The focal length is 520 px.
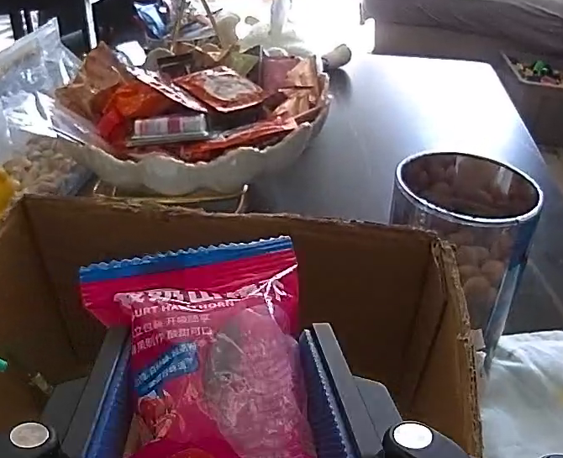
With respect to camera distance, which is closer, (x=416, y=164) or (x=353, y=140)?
(x=416, y=164)

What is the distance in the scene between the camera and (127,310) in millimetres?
111

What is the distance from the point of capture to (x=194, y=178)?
0.41m

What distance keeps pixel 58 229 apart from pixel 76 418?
0.735ft

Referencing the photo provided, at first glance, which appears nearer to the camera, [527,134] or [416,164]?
[416,164]

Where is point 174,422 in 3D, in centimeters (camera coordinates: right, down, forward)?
(-1.9, 3.6, 9.0)

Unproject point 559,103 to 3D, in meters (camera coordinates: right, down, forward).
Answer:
(0.872, -0.369, 1.412)

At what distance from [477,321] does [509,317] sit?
124 millimetres

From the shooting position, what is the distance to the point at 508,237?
0.28 meters

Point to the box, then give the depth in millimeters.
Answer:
(11, 292), 263 millimeters

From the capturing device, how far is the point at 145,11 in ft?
2.75

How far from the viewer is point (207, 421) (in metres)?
0.09

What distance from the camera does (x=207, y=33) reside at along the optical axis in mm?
615

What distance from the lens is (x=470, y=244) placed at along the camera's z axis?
0.28 m

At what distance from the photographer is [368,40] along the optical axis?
184.3 centimetres

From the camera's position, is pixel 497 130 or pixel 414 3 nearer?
pixel 497 130

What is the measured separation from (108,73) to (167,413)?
0.50 m

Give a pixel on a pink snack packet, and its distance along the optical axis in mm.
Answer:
(213, 376), 96 mm
